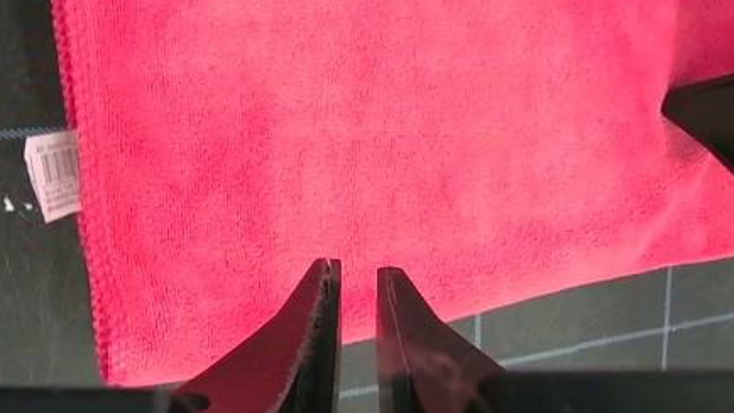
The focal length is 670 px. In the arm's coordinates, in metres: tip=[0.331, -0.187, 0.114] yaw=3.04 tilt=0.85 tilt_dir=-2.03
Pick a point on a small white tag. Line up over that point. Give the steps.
Small white tag: at (53, 159)
Spot straight below the gripper: (265, 228)
Gap right in the picture ≈ -0.065 m
Gap up in the picture ≈ 0.025 m
Picture right, in the arm's axes = (cos(yaw), sin(yaw)) = (cos(3.04), sin(3.04)) = (-0.995, 0.101)
Picture up, in the arm's axes = (-sin(yaw), cos(yaw)) = (-0.101, -0.995)
Move = gap right × picture right + gap up × picture up = -0.065 × (-0.995, 0.101) + 0.025 × (-0.101, -0.995) = (0.062, -0.031) m
Target = tip + move = (0.331, -0.187) + (0.062, -0.031) = (0.393, -0.218) m
Distance to move = √(0.062² + (-0.031)²) = 0.069 m
Lined up before moving (within 0.02 m)? 0.069 ≥ 0.02, so no
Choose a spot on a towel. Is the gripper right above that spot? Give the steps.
Towel: at (416, 83)
Spot straight below the gripper: (265, 228)
Gap right in the picture ≈ 0.056 m
Gap up in the picture ≈ 0.051 m
Picture right, in the arm's axes = (cos(yaw), sin(yaw)) = (cos(3.04), sin(3.04)) = (-0.995, 0.101)
Picture up, in the arm's axes = (-sin(yaw), cos(yaw)) = (-0.101, -0.995)
Move = gap right × picture right + gap up × picture up = 0.056 × (-0.995, 0.101) + 0.051 × (-0.101, -0.995) = (-0.061, -0.045) m
Target = tip + move = (0.331, -0.187) + (-0.061, -0.045) = (0.270, -0.232) m
Distance to move = √((-0.061)² + (-0.045)²) = 0.076 m
Lined up (within 0.02 m)? 0.076 ≥ 0.02, so no
